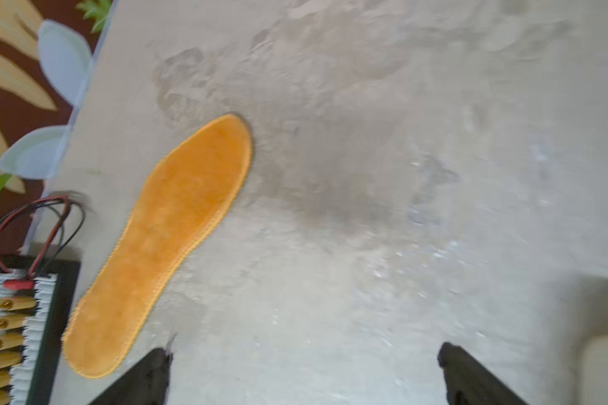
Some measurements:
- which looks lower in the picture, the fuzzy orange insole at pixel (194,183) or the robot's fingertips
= the robot's fingertips
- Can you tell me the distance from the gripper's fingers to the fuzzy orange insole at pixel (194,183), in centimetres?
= 19.7
